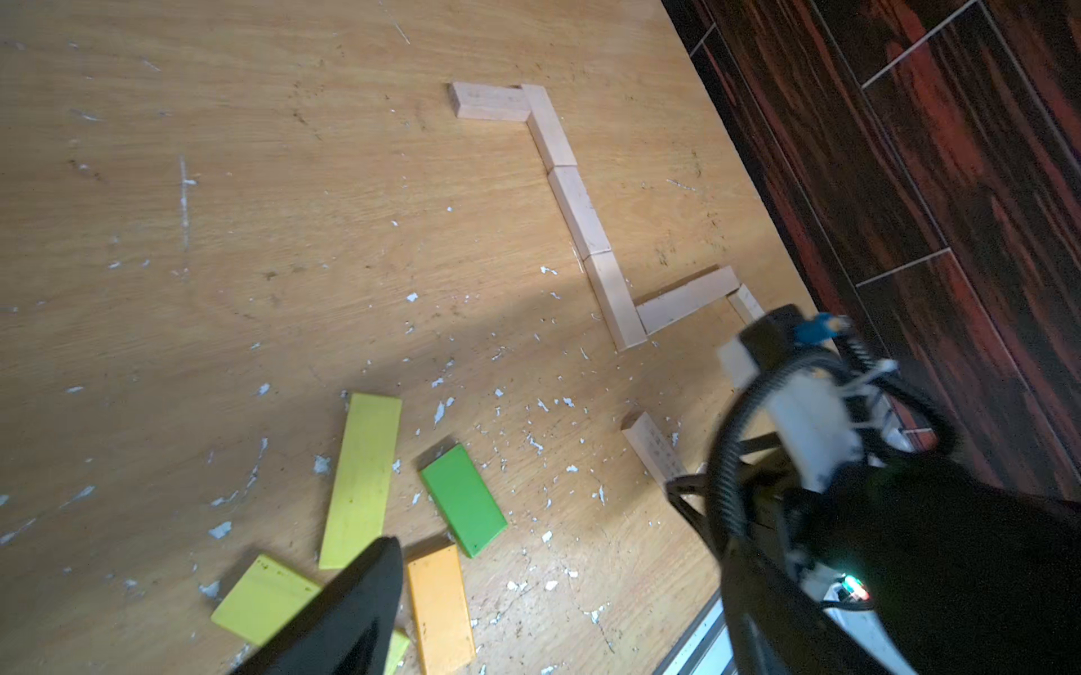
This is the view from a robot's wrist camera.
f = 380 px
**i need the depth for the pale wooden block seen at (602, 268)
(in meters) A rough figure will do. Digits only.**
0.36

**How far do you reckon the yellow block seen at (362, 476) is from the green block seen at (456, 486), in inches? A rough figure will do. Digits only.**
2

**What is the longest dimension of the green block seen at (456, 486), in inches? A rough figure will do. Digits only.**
2

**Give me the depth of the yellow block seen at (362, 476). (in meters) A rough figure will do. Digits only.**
0.22

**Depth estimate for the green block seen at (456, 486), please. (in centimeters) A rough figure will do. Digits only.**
24

